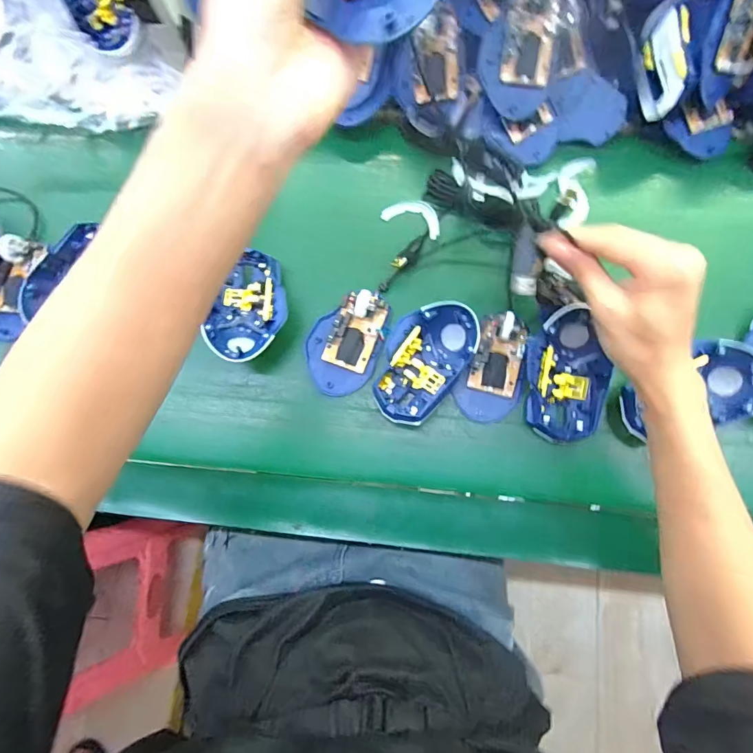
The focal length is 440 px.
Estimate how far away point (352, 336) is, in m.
0.418
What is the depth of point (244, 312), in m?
0.419
